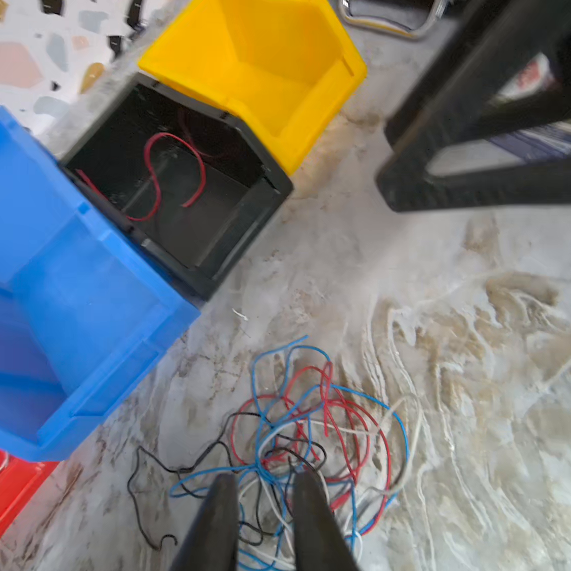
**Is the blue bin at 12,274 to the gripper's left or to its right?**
left

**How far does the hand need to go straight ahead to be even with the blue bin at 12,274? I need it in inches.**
10.9

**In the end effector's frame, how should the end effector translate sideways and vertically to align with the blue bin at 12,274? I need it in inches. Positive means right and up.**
-10.8, -2.3

